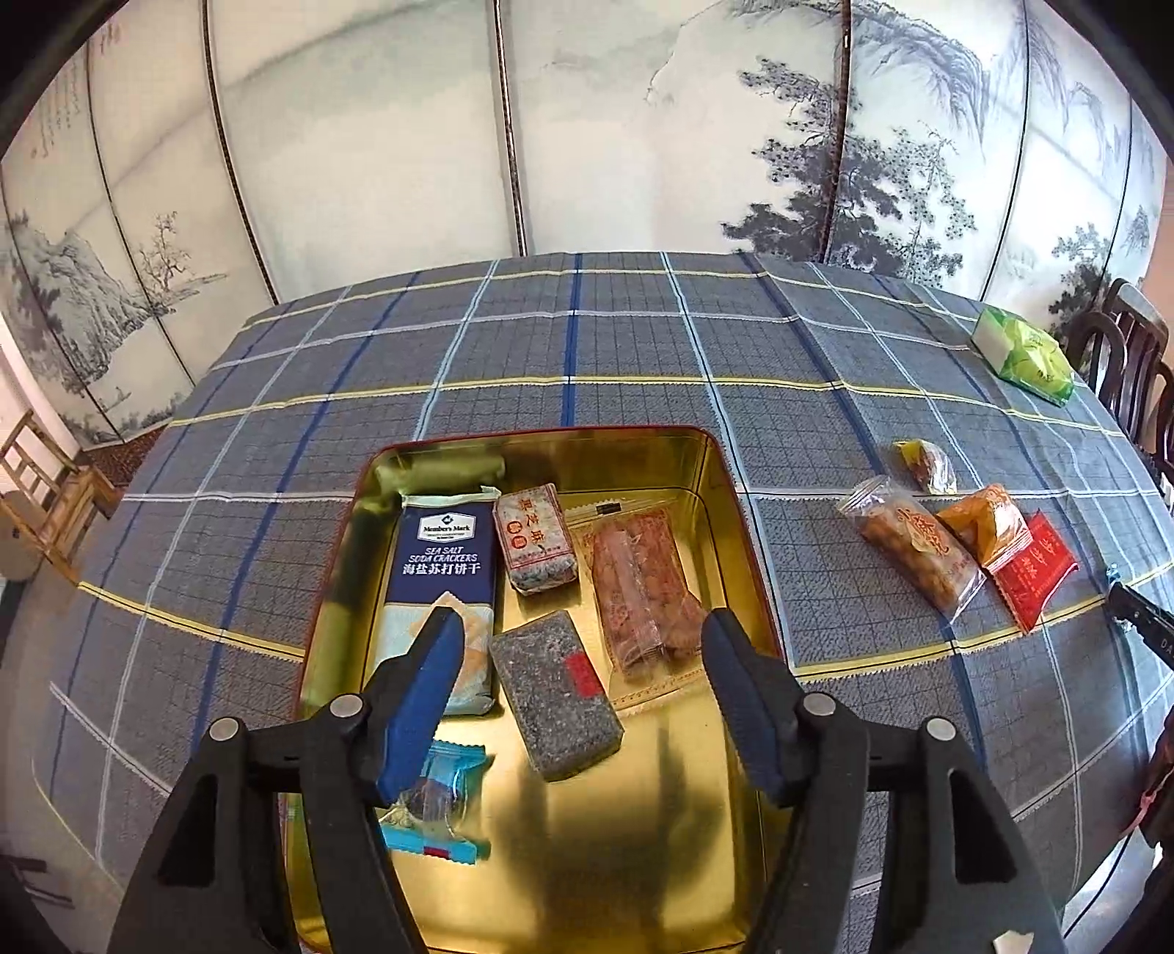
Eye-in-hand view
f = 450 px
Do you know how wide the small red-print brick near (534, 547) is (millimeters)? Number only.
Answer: 32
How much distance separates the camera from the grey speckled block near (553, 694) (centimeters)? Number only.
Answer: 16.0
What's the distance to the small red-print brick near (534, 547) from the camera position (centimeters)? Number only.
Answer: 20.6
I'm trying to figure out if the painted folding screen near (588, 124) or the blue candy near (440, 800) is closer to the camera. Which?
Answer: blue candy
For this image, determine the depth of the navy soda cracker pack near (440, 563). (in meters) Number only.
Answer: 0.209
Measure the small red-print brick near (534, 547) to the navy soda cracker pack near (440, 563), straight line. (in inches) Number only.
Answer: 1.9
